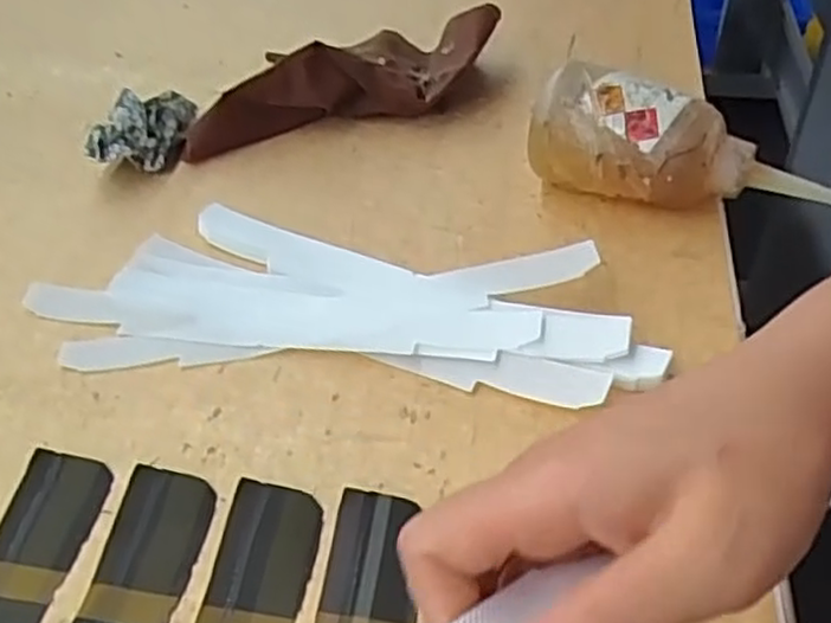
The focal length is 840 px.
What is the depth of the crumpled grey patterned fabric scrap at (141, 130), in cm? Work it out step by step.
Edges: (88, 132), (187, 131)
Real size ≈ 6.2 cm
Size in pixels = √((187 − 88)² + (132 − 131)²) = 99 px
Depth = focal length × real size ÷ size in pixels = 840 × 6.2 ÷ 99 = 52.6 cm
